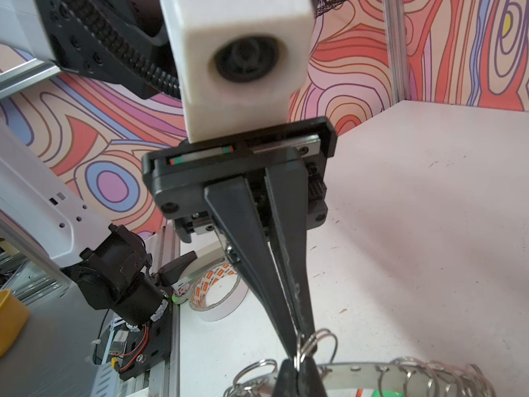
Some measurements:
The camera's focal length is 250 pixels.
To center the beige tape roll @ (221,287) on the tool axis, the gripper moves 12 centimeters left and 17 centimeters down.
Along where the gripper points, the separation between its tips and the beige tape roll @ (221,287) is 25 centimeters.
